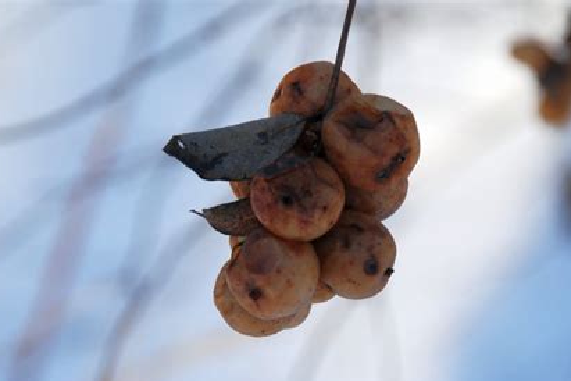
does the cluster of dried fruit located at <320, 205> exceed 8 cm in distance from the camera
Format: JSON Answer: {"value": true}
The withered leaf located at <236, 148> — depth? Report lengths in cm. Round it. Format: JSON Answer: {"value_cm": 13}
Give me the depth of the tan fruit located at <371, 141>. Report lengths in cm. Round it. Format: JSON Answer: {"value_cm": 13}
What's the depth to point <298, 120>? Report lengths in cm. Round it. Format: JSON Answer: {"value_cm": 13}
